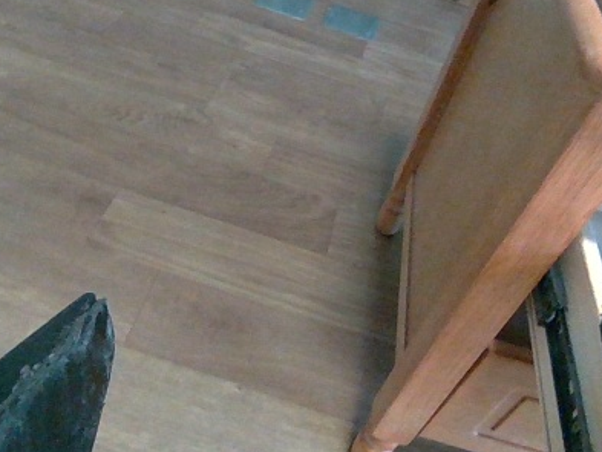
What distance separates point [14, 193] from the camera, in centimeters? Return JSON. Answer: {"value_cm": 82.1}
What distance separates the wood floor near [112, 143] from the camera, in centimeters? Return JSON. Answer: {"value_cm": 93.9}
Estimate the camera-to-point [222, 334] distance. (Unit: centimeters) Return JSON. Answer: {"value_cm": 73.6}
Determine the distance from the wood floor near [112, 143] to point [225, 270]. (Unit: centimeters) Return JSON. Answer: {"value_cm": 29.8}
